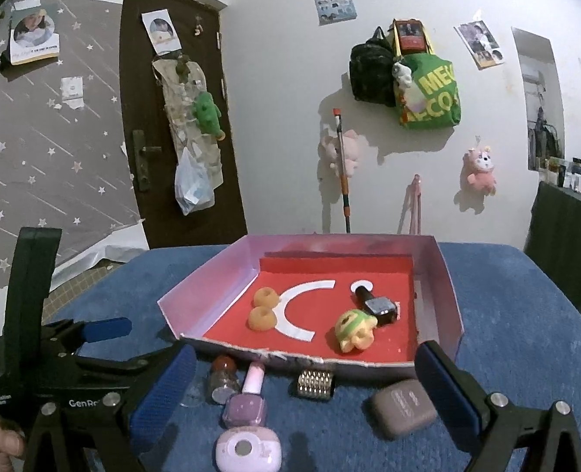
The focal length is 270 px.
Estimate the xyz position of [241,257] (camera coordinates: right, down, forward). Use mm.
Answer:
(-84, 36, 453)

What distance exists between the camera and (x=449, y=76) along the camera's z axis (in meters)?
0.920

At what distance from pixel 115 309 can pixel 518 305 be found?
0.665m

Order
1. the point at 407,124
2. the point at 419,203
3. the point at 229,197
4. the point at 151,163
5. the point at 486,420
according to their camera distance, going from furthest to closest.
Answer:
the point at 229,197 → the point at 419,203 → the point at 407,124 → the point at 151,163 → the point at 486,420

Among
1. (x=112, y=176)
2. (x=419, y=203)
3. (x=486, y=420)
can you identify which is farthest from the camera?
(x=419, y=203)

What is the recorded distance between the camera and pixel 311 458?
0.491ft

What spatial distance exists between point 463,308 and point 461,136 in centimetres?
123.5

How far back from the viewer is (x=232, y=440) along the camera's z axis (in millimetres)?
152

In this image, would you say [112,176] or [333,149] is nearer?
[112,176]

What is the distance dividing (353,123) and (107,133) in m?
1.151

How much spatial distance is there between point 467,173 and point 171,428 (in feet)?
5.033

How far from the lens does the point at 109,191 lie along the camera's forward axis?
2.509 feet

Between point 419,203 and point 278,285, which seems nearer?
point 278,285

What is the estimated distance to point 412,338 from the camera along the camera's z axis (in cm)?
25.3

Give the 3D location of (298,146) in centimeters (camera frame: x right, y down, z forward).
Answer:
(4.1, -51.3, 146.6)

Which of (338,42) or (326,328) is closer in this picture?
(326,328)

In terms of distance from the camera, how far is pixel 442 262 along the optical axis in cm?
27.9

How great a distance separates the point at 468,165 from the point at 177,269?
137.6cm

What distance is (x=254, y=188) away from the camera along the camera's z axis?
5.460 feet

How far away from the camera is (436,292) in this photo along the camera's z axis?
29.5 cm

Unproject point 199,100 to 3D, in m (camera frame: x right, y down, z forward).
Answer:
(-0.460, -0.694, 1.176)

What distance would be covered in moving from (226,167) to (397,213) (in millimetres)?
1025

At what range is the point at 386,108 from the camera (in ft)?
3.987
